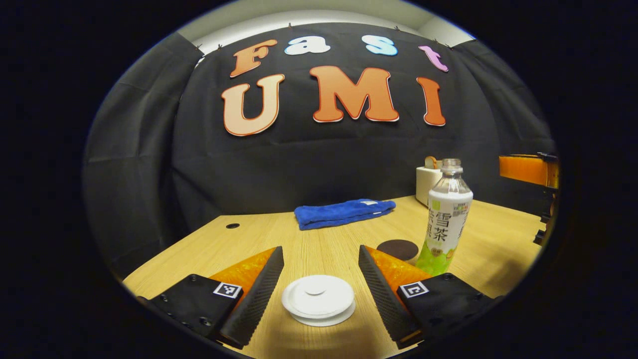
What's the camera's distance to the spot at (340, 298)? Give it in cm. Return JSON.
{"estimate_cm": 14.3}
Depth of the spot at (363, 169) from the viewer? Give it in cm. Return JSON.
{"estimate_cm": 65.9}
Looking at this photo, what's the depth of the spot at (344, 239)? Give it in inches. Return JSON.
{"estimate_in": 16.9}
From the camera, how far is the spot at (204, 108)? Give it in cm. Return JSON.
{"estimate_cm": 60.3}
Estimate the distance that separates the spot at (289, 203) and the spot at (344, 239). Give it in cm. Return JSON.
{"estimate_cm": 34.6}
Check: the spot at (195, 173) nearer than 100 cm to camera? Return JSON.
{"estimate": true}
